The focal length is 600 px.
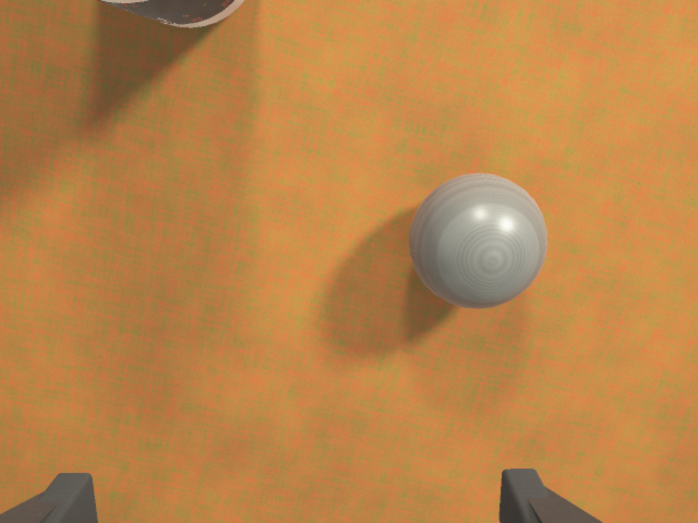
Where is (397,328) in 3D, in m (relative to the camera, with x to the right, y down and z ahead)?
(0.024, 0.033, 0.292)

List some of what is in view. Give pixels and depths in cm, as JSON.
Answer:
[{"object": "ball", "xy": [478, 241], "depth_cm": 22.3}]

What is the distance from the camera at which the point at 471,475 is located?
31.7 centimetres

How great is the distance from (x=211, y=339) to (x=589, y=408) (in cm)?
19.5

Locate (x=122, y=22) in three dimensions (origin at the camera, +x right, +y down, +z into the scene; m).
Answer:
(-0.095, -0.101, 0.251)

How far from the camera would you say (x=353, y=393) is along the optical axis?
0.302m

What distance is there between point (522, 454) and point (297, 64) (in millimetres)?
226

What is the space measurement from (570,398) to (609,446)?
3.7 cm

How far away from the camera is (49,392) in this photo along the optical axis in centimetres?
30.0

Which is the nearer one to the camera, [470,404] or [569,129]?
[569,129]

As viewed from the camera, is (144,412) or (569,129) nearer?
(569,129)

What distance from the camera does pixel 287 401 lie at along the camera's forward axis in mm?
303

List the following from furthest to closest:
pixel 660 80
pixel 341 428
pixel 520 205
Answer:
pixel 341 428
pixel 660 80
pixel 520 205

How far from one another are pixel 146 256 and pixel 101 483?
13.0cm

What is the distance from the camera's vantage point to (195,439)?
0.309m

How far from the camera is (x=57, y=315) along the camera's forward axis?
0.944ft

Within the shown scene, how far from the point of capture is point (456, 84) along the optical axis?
26.0 centimetres

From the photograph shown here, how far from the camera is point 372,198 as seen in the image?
27.4cm
